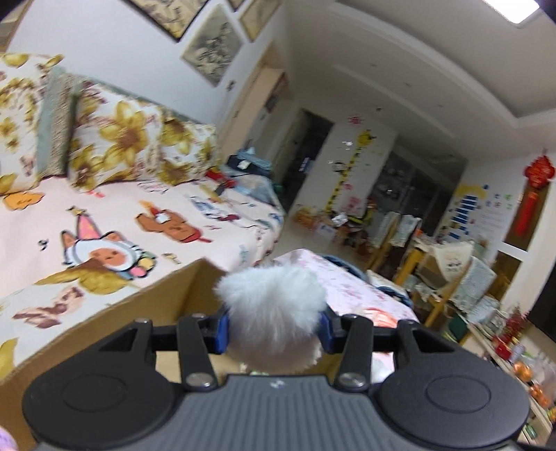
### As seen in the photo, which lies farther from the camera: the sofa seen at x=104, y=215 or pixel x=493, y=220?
pixel x=493, y=220

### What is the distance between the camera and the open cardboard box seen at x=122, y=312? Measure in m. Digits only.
0.174

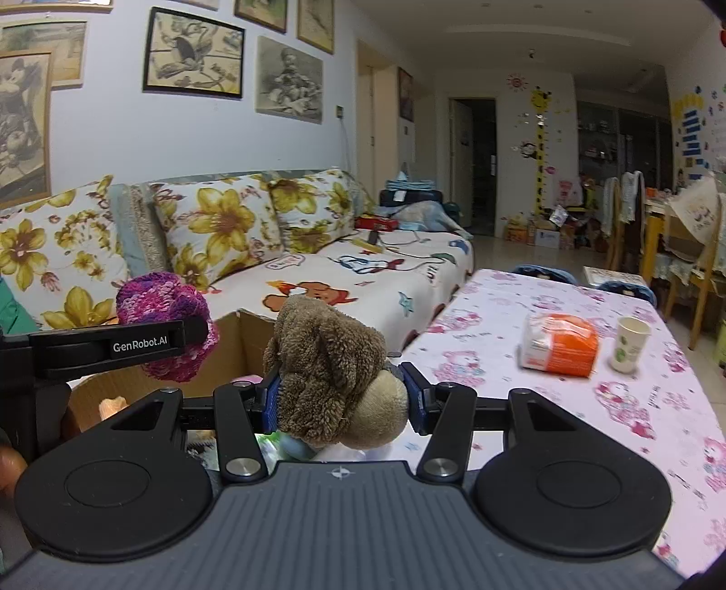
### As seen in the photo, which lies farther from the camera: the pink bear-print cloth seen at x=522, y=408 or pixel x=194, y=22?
pixel x=194, y=22

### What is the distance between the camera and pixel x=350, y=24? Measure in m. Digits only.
1.927

